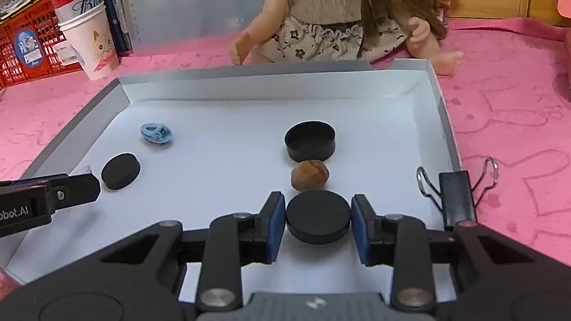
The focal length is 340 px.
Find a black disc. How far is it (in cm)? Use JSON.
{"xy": [317, 216], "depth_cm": 15.2}
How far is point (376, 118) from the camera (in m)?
0.25
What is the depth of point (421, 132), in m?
0.22
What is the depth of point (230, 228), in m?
0.09
